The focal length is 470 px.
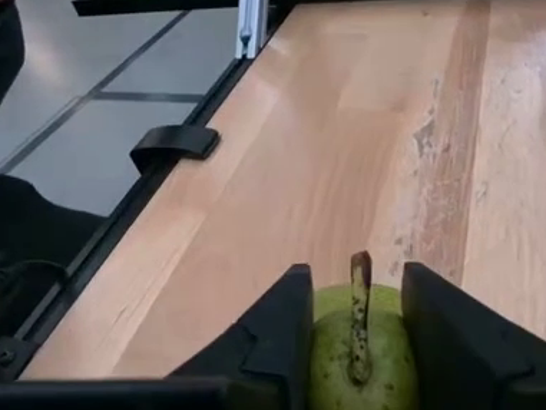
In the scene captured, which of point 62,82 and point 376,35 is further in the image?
point 62,82

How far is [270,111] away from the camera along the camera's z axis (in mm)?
333

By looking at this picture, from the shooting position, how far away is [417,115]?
0.953ft

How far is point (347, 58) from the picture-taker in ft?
1.195

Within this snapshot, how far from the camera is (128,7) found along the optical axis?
549 mm

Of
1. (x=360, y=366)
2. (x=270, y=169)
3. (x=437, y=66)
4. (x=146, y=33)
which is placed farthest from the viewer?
(x=146, y=33)

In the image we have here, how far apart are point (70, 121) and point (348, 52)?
6.755 feet

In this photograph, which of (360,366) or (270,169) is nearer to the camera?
(360,366)

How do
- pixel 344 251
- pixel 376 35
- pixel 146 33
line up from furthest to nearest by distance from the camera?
pixel 146 33 > pixel 376 35 > pixel 344 251

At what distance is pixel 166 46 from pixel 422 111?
2492 millimetres

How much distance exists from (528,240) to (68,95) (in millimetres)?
2527

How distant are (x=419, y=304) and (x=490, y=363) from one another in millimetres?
25

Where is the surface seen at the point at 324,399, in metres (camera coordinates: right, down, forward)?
(0.009, 0.035, 0.082)

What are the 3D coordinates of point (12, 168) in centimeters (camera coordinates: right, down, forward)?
(-106.6, -15.0, 198.9)

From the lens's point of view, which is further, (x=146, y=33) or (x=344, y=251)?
(x=146, y=33)

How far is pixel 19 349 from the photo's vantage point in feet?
0.727

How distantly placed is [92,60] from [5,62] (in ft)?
7.620

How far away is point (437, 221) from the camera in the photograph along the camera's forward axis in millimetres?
225

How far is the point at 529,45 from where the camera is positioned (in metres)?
0.322

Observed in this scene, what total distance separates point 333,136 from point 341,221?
75 mm

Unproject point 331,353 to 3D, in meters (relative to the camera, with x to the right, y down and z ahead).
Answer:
(0.011, 0.028, 0.086)

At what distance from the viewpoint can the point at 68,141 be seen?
204.0 cm

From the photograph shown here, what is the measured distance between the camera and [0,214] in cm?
61.4
